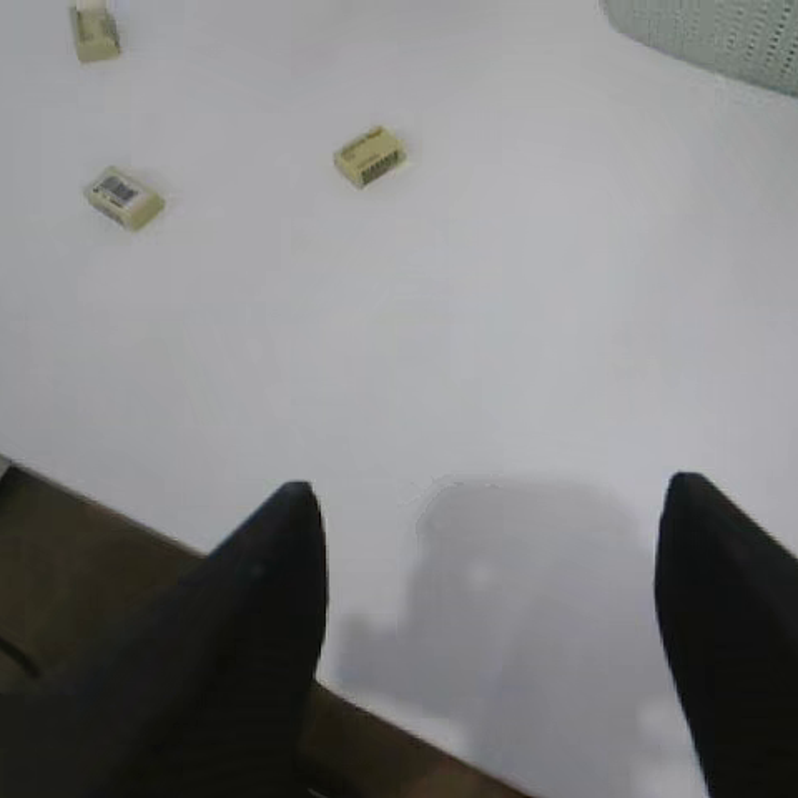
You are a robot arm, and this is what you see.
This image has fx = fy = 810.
lateral offset of the yellow eraser located at (374, 153) from the gripper fingers in cm? Answer in JSON. Count right as positive.

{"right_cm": -5.7}

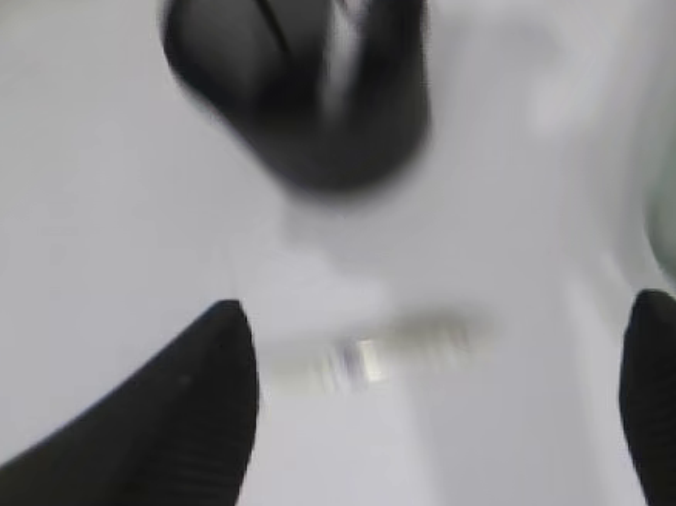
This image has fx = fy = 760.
lateral offset of the pen holder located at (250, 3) from the gripper fingers in cm? Answer in JSON. Use signs: + is right.

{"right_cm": -6.4}

